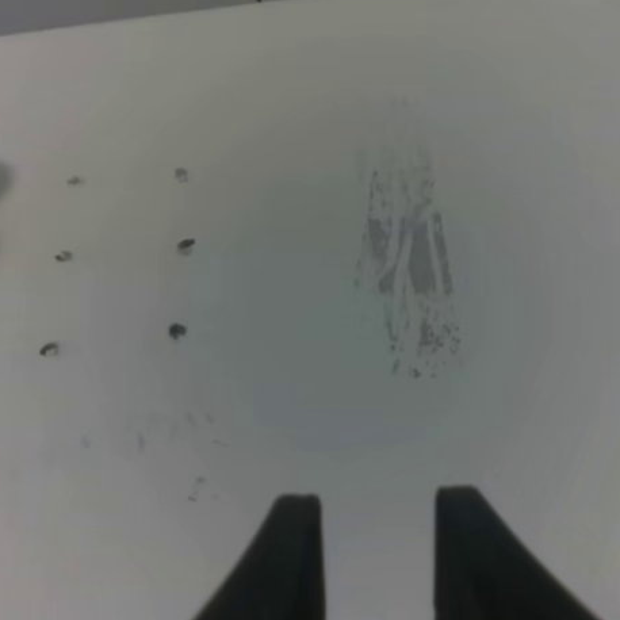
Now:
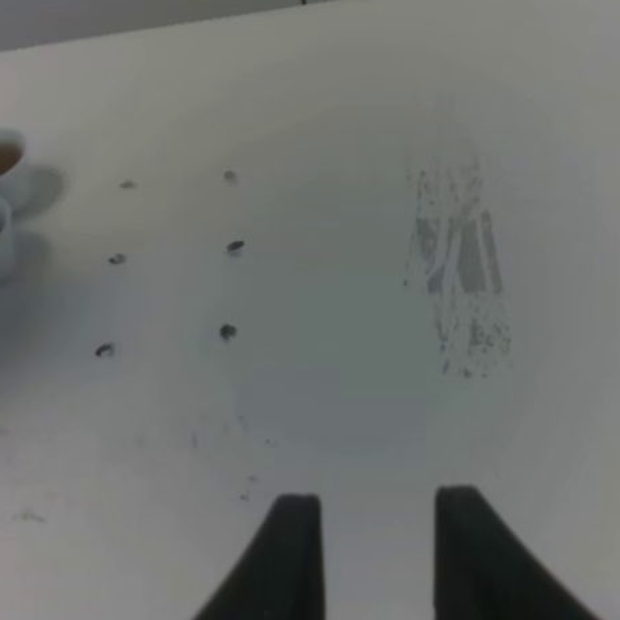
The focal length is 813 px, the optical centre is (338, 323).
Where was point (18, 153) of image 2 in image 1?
out of view
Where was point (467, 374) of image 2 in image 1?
[417, 374]
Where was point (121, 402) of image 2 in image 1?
[66, 402]
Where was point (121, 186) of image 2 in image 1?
[68, 182]
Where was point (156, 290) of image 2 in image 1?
[104, 288]
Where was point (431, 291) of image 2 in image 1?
[382, 291]
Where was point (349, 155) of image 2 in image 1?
[302, 154]
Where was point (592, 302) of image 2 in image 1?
[539, 303]
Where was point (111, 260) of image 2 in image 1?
[57, 257]
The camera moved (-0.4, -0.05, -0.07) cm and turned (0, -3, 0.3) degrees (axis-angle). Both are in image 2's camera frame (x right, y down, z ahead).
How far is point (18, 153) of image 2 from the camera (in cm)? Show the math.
Same point in image 1: out of view, so can't triangulate
Depth by eye ≈ 57.1 cm
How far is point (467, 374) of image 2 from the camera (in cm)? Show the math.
Same point in image 1: (417, 374)
Lens distortion: small
Corrected for the turn = (417, 374) rotated by (0, 3, -0.3) degrees = (460, 374)
Parallax in x = 460 - 467 = -7 px, too small to triangulate
Depth by eye ≈ 43.6 cm
